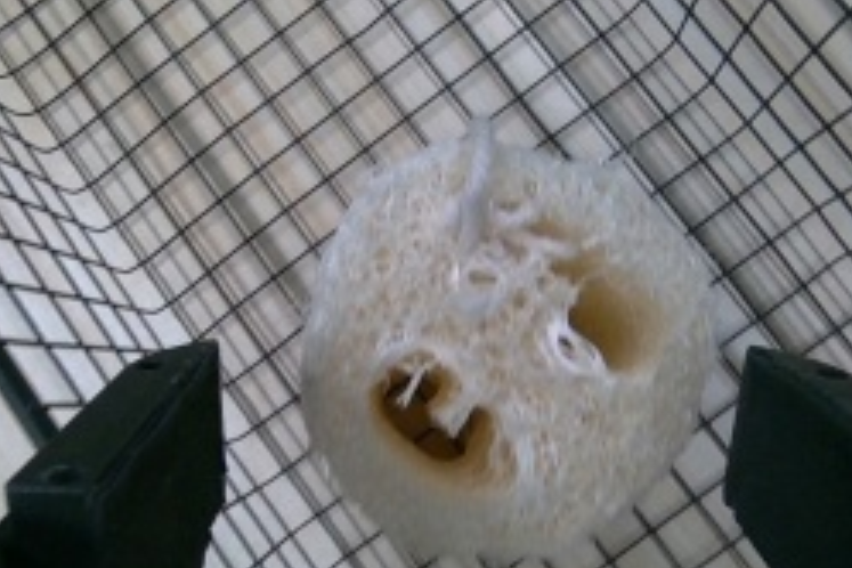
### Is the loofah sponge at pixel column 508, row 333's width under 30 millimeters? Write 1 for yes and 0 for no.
0

